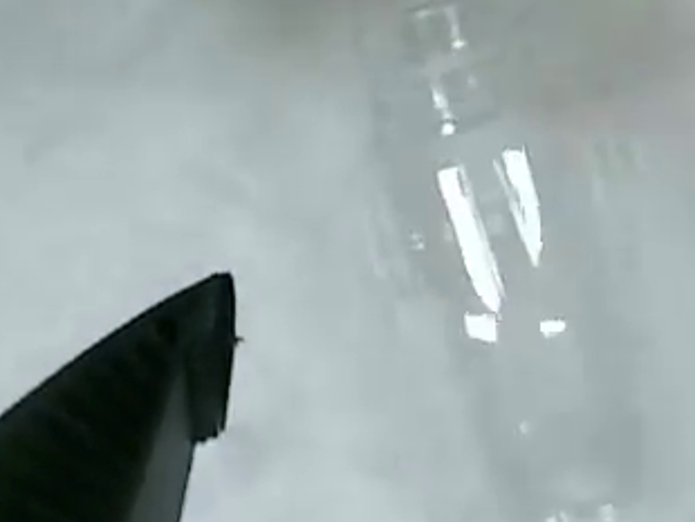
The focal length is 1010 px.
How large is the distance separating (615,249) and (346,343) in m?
0.04

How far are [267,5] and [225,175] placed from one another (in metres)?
0.03

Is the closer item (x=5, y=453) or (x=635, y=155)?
(x=5, y=453)

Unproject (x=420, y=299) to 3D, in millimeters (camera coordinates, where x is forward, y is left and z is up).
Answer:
(160, -11, -6)

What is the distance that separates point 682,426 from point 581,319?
2.7 centimetres

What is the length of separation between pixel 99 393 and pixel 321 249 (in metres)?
0.05

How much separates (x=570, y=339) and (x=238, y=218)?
5.6cm

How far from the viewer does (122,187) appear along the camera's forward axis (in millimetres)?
153

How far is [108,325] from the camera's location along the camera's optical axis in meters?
0.17

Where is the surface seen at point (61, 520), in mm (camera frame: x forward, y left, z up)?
(93, 26, -24)

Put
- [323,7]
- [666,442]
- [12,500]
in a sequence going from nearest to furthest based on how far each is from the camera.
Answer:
[12,500] < [323,7] < [666,442]

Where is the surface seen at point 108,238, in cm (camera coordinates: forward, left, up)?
(15.7, 3.7, 0.4)

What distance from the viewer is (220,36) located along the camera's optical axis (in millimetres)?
141

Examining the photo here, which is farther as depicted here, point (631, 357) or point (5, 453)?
point (631, 357)

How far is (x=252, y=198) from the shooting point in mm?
153

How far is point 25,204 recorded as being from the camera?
0.509ft

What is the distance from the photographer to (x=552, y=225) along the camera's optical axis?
6.06 inches

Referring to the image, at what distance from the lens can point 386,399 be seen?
17.0 centimetres

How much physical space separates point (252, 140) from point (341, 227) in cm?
1.9

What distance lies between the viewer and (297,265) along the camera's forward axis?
15.8 centimetres

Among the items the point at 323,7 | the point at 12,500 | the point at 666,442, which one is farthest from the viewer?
the point at 666,442

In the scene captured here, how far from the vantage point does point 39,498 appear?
0.312 ft
